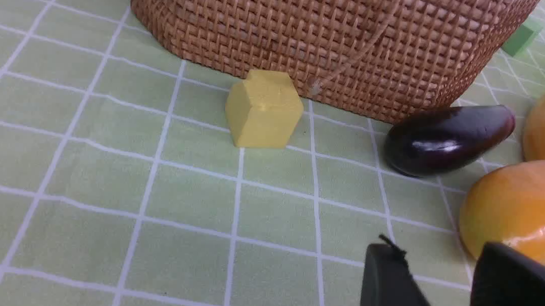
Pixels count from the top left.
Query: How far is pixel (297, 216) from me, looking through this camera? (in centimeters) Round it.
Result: 26 centimeters
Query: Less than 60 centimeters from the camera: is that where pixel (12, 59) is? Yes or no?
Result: yes
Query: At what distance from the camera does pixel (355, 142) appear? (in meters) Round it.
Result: 0.33 meters
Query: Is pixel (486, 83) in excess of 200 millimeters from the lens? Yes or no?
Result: yes
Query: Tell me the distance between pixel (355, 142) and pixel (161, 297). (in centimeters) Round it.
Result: 19 centimeters
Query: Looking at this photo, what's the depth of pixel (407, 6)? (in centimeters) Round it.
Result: 27 centimeters
